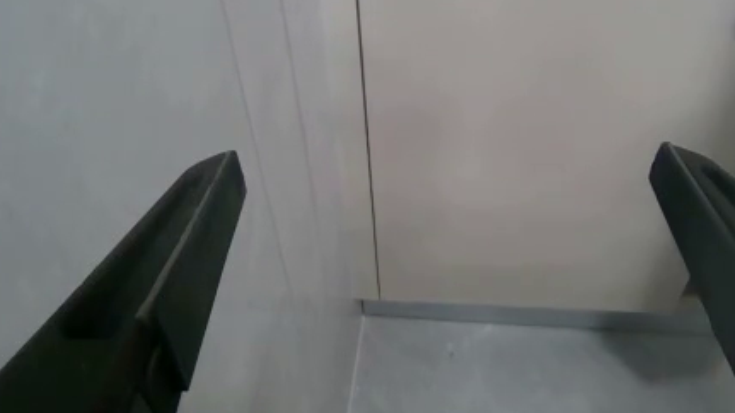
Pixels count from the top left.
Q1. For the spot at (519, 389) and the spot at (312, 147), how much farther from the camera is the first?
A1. 313 millimetres

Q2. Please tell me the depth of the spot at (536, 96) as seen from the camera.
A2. 533 millimetres

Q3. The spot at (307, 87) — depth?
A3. 444 millimetres

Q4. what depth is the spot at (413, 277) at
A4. 738 millimetres

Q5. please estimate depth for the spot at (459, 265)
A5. 711 millimetres

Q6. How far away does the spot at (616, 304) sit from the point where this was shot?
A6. 730 millimetres

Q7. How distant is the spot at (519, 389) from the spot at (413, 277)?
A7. 233 millimetres

